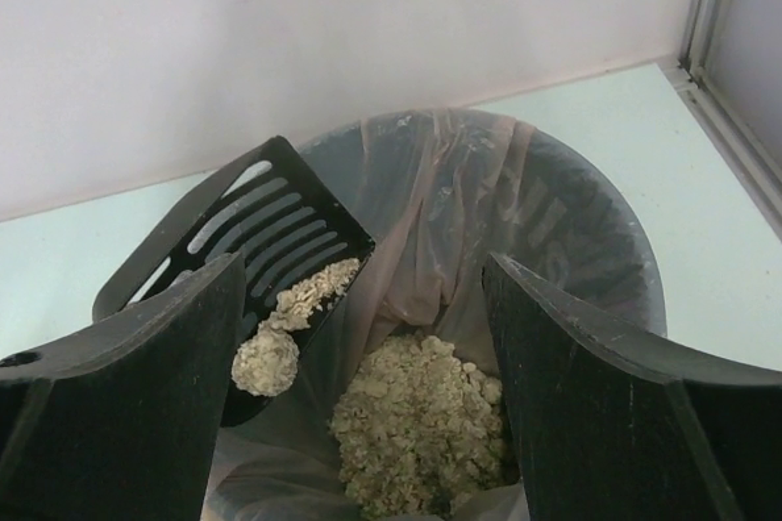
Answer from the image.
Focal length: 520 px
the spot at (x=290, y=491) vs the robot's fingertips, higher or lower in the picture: lower
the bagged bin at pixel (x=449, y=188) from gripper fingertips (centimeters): 17
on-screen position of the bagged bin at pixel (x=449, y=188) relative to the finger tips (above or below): above
